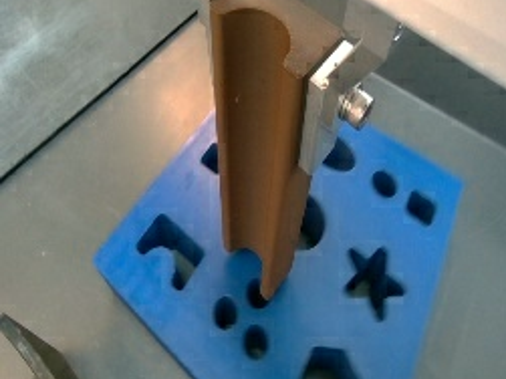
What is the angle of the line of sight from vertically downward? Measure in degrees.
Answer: 34°
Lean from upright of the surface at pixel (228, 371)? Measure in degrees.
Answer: 88°
